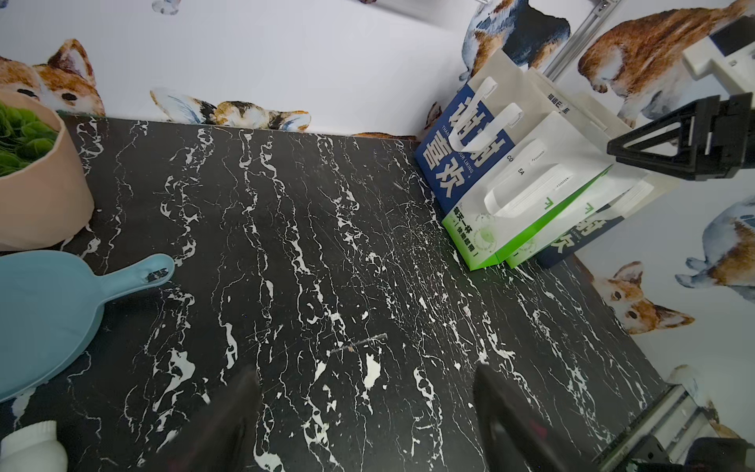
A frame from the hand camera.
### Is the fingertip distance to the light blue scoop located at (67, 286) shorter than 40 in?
Yep

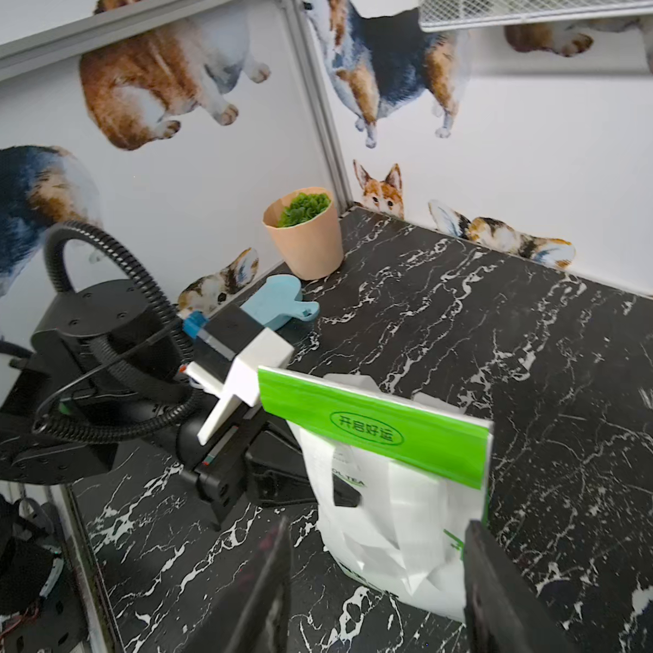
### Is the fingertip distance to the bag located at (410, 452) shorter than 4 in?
Yep

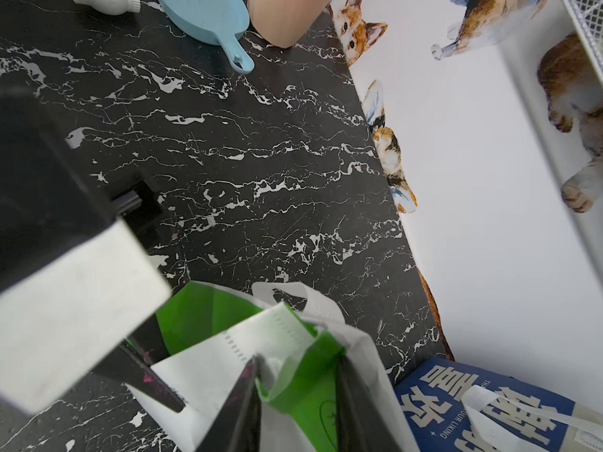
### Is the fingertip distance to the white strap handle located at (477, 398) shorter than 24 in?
Yep

